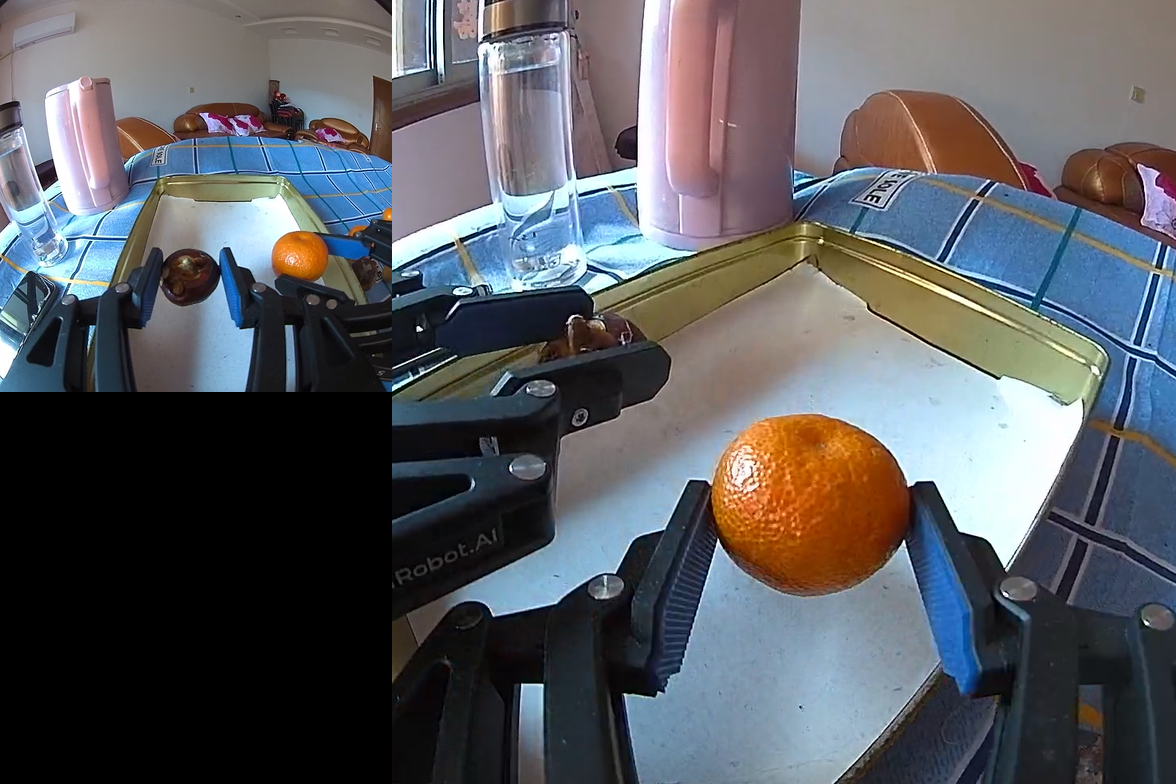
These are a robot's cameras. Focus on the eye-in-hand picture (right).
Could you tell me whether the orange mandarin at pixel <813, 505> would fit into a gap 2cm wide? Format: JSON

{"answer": false}

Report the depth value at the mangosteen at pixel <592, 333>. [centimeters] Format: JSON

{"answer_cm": 14.2}

